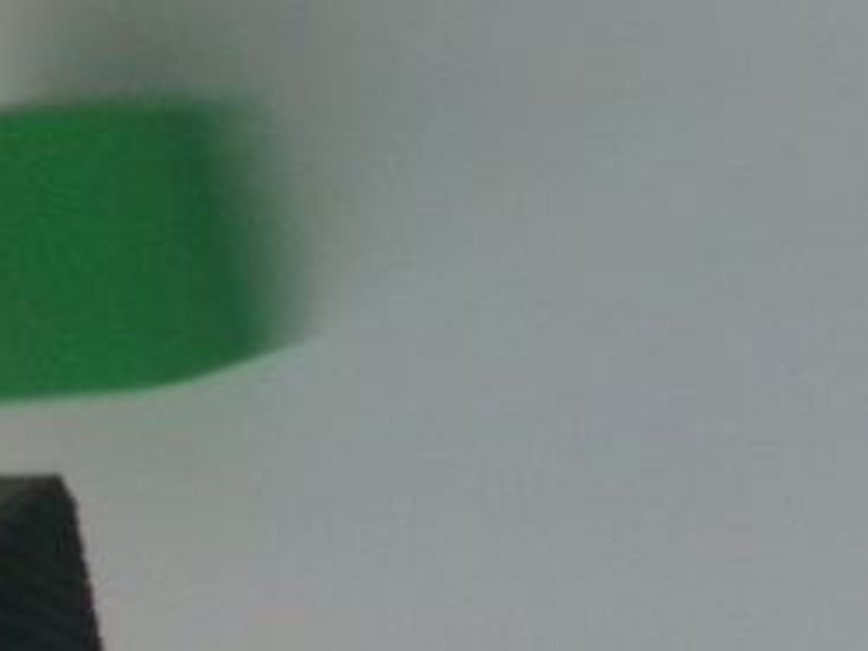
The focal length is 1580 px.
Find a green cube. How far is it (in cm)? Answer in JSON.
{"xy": [68, 215], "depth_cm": 25.4}
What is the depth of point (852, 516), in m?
0.28
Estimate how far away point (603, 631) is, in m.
0.29
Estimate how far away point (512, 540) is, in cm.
29.4
